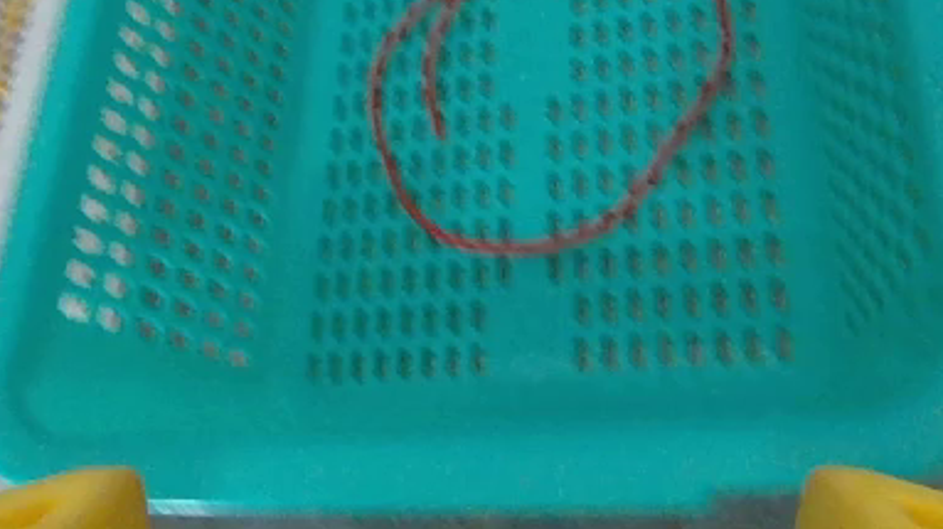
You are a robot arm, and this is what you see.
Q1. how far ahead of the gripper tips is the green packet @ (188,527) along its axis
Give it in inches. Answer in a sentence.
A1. I don't see the green packet anywhere in the frame.

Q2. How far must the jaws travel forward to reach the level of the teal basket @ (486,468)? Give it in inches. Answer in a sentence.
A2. The forward offset of the teal basket @ (486,468) from the gripper's fingertips along the gripper's pointing direction is 3.4 in.

